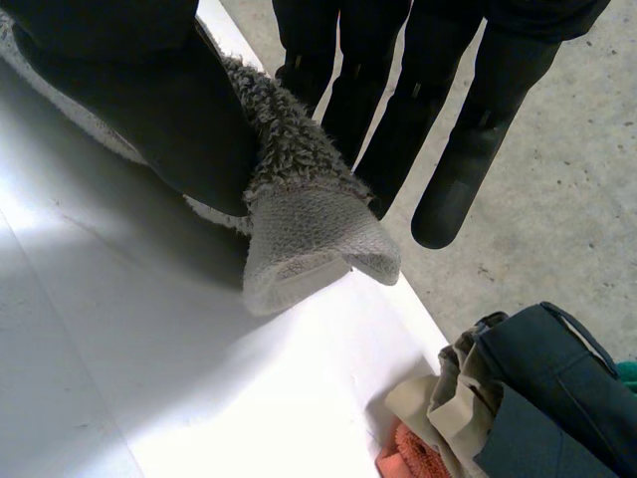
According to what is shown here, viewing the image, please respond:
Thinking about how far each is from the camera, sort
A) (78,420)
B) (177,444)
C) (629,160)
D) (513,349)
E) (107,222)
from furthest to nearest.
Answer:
(629,160)
(513,349)
(107,222)
(177,444)
(78,420)

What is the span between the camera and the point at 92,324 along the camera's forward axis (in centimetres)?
15.2

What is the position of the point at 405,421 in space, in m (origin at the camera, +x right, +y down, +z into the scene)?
(0.058, 0.118, 0.248)

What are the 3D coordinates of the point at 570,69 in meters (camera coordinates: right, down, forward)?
(0.352, -0.230, 0.535)

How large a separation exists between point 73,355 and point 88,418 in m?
0.02

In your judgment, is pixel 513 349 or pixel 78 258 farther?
pixel 513 349

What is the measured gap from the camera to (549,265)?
1.857 ft

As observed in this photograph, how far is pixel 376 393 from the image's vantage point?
31.0 centimetres

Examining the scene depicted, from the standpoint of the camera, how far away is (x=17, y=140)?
0.17 meters

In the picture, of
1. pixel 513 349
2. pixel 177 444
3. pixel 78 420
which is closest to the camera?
pixel 78 420

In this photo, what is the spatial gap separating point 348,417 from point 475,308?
0.42 m

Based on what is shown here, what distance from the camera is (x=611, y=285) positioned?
1.775 feet

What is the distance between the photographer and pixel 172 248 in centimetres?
21.4

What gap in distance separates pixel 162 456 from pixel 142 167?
15.8 cm

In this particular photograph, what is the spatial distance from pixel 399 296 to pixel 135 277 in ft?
1.35

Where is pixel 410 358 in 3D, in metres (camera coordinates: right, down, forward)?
(0.103, 0.133, 0.422)

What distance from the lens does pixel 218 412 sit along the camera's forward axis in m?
0.18

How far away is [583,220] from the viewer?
0.55 m

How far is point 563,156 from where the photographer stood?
54.7 cm

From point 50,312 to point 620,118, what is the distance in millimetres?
658

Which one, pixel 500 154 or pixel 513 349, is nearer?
pixel 513 349

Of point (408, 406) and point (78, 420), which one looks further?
point (408, 406)

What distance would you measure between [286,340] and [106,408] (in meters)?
0.13
